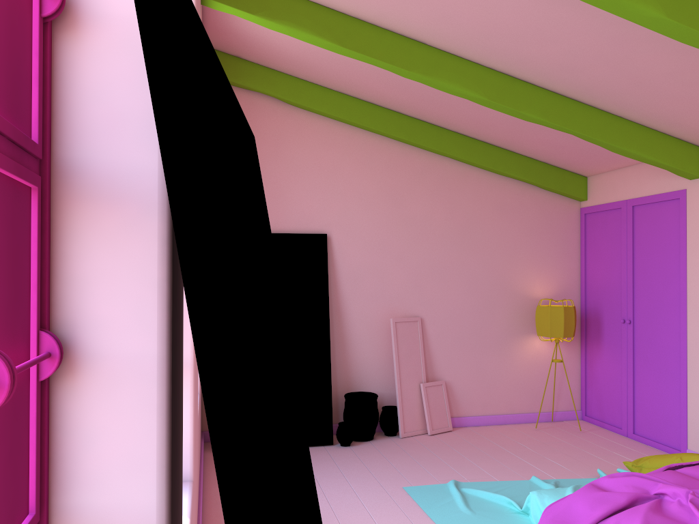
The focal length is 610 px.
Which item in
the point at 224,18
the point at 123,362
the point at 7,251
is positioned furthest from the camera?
the point at 224,18

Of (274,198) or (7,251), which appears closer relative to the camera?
(7,251)

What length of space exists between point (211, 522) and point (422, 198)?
13.5 feet

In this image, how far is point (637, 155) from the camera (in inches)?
214

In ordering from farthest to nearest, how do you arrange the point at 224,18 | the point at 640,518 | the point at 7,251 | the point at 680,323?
1. the point at 680,323
2. the point at 224,18
3. the point at 640,518
4. the point at 7,251

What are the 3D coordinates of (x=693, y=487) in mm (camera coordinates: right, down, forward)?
(2223, 1411, 3907)

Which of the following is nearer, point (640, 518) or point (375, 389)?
point (640, 518)

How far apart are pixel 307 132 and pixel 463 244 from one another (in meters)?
2.19

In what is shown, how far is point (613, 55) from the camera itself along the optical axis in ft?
14.4

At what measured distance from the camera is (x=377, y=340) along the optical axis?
678 cm

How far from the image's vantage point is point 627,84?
4.76 meters

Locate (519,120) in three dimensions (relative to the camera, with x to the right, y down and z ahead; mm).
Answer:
(1699, -1488, 6062)

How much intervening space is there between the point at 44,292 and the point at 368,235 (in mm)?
5815

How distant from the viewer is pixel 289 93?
6.45m

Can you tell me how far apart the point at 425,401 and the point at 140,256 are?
233 inches

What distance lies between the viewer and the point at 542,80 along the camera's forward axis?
508cm

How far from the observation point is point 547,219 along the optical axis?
728cm

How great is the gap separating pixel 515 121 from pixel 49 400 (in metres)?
5.79

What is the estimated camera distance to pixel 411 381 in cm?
668

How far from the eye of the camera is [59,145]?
1.04 metres

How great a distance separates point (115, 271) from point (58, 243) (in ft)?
0.34

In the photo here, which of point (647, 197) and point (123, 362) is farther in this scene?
point (647, 197)

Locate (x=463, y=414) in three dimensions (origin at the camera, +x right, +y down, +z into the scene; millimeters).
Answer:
(1316, 1686, 7009)
